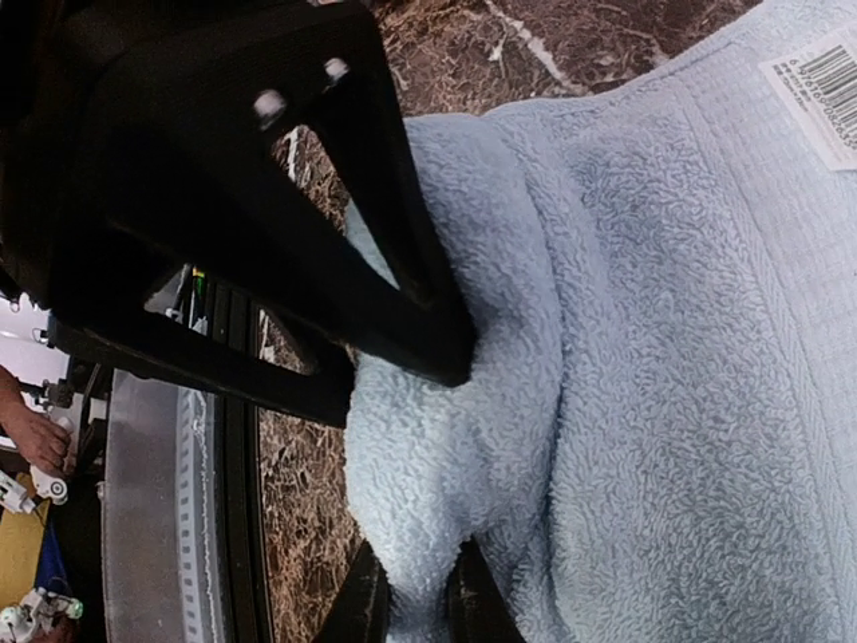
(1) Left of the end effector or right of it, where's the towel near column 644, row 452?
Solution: right
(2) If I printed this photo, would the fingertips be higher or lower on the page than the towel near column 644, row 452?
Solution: lower
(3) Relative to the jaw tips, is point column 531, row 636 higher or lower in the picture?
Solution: lower
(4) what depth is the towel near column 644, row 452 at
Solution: around 7.8 cm
